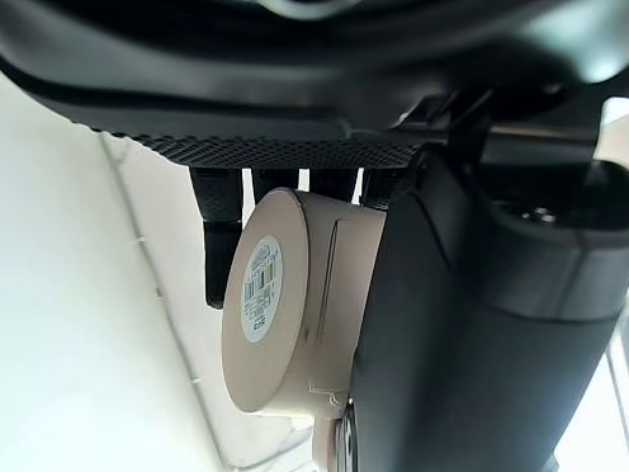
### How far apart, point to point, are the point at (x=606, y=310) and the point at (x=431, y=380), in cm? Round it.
approx. 3 cm

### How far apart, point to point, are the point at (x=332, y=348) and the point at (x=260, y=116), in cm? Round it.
approx. 6 cm

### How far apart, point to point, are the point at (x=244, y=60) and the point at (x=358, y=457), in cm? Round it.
approx. 8 cm

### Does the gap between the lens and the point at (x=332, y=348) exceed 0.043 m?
yes

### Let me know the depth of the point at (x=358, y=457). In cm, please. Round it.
approx. 8 cm

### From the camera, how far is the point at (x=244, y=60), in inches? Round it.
approx. 2 in

